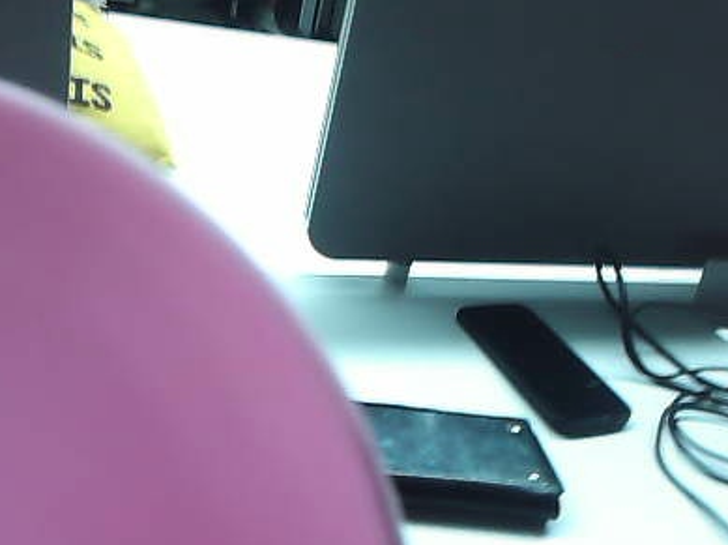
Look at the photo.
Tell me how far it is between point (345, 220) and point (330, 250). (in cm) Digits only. 3.1
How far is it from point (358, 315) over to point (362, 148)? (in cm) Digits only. 14.2
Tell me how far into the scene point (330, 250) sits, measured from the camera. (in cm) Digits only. 74.2
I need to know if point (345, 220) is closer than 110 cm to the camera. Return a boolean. true
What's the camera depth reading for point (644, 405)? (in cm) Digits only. 71.3
